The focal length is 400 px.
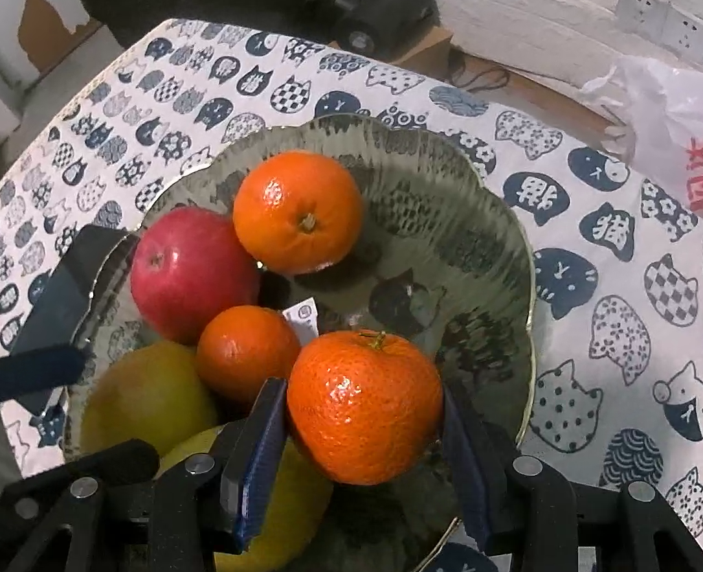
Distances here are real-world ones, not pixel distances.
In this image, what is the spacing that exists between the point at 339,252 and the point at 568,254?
4.41 inches

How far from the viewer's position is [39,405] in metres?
0.206

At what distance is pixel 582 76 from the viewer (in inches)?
23.28

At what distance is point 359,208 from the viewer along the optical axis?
19.1cm

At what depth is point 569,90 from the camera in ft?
2.102

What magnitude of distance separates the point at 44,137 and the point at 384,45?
0.588 meters

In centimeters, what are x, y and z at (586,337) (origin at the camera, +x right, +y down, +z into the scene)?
(10.6, 2.3, 15.7)

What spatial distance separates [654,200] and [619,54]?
563mm

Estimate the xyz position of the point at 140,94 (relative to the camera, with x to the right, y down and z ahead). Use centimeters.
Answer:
(-23.9, -21.6, 36.8)

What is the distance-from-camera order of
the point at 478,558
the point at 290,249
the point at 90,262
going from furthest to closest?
the point at 90,262 → the point at 290,249 → the point at 478,558

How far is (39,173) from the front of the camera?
1.150 ft

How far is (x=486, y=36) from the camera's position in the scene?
68.3cm

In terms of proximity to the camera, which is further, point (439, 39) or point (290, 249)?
point (439, 39)

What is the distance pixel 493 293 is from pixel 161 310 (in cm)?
16.0

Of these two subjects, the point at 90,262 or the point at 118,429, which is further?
the point at 90,262

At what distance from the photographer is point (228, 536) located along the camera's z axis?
63mm

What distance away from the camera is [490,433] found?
0.292ft

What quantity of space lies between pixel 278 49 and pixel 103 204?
0.211m

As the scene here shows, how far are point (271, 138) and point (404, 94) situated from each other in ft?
0.313

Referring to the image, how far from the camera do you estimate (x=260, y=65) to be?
317 mm

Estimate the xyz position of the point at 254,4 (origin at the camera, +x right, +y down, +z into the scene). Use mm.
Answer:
(-172, -488, 553)

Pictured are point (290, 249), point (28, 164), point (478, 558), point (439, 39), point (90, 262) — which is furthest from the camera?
point (439, 39)
